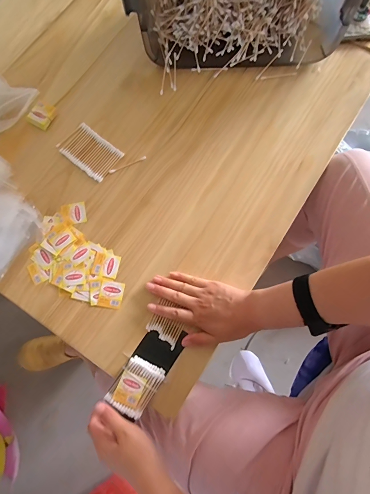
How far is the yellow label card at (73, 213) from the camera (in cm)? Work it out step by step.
Opposite edges: (60, 213), (86, 213)
True size ≈ 4.6 cm
Size in the image = 86 - 60 = 26 px
Focal length ≈ 300 px
Distance = focal length × true size / size in the image = 300 × 4.6 / 26 = 53.1 cm
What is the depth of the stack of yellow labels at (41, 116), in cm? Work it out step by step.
Opposite edges: (52, 106), (38, 128)
True size ≈ 5.0 cm
Size in the image = √((52 - 38)² + (128 - 106)²) = 26 px
Distance = focal length × true size / size in the image = 300 × 5.0 / 26 = 57.7 cm
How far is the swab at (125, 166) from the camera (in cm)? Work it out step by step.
Opposite edges: (108, 173), (146, 157)
True size ≈ 7.7 cm
Size in the image = √((146 - 108)² + (173 - 157)²) = 41 px
Distance = focal length × true size / size in the image = 300 × 7.7 / 41 = 56.3 cm
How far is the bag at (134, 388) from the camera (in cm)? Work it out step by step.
Opposite edges: (150, 363), (119, 412)
True size ≈ 9.0 cm
Size in the image = √((150 - 119)² + (412 - 363)²) = 58 px
Distance = focal length × true size / size in the image = 300 × 9.0 / 58 = 46.6 cm
